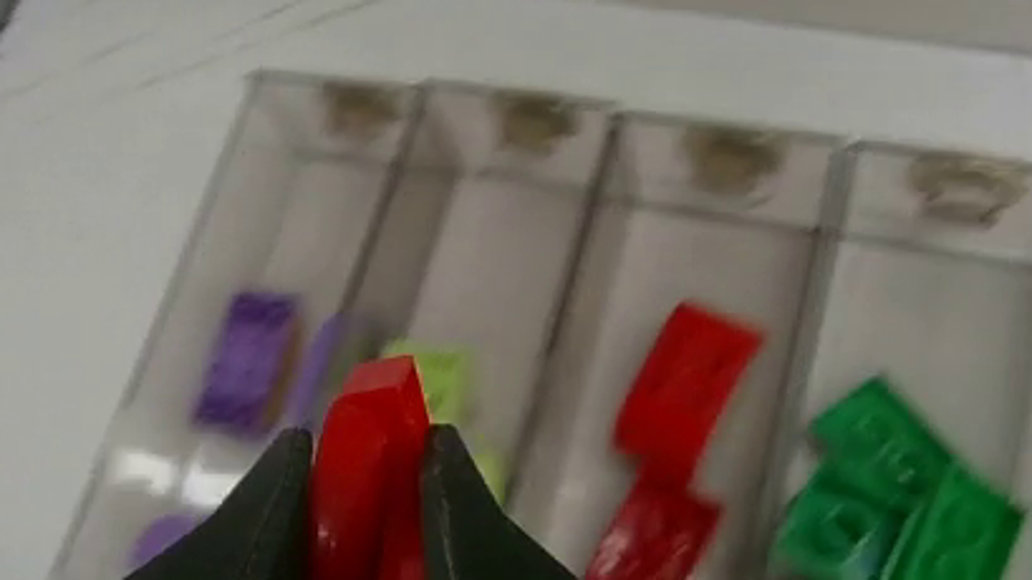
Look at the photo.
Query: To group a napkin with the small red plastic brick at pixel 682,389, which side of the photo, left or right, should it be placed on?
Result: right
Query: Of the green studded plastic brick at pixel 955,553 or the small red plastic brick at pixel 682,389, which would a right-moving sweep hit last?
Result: the green studded plastic brick
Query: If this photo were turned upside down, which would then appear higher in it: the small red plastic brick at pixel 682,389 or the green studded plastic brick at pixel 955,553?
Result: the green studded plastic brick
